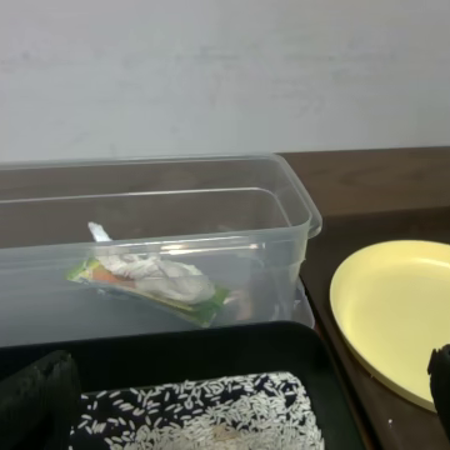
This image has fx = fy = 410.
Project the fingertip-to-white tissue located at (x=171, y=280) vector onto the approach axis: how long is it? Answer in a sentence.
To be level with the white tissue located at (x=171, y=280), the gripper must still advance 0.145 meters.
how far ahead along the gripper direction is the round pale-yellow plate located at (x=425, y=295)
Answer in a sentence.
Measured along the approach axis, the fingertips are short of the round pale-yellow plate by 0.219 meters.
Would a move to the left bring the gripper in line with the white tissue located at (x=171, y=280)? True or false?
True
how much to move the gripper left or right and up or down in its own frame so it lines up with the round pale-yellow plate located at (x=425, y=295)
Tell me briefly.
You'd move 0.151 meters right and 0.137 meters down.
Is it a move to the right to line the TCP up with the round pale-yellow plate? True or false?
True
